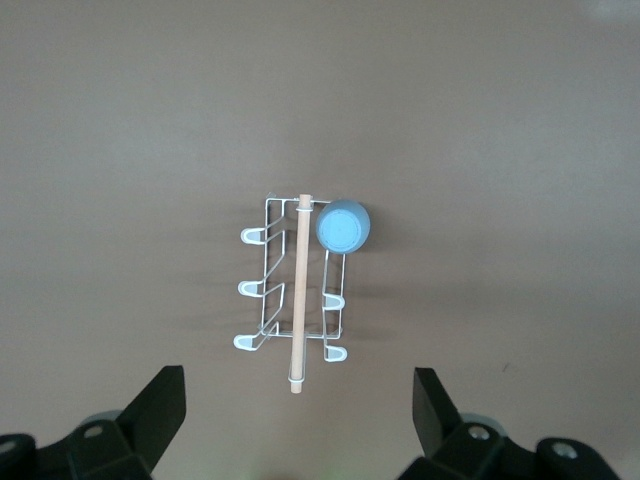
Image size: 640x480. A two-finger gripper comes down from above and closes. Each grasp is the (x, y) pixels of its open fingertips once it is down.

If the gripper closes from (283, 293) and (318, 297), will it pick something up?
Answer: Yes

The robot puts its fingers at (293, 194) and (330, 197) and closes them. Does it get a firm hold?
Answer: No

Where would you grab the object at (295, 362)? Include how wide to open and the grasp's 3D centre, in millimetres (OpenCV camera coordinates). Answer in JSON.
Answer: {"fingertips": [[287, 291], [314, 292]], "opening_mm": 34, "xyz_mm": [-28, 62, 498]}

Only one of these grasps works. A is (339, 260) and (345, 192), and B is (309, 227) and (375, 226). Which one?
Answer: A

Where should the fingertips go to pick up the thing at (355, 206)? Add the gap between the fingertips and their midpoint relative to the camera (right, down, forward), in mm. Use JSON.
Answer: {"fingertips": [[342, 197], [344, 255]], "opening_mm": 76, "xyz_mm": [26, -22, 501]}

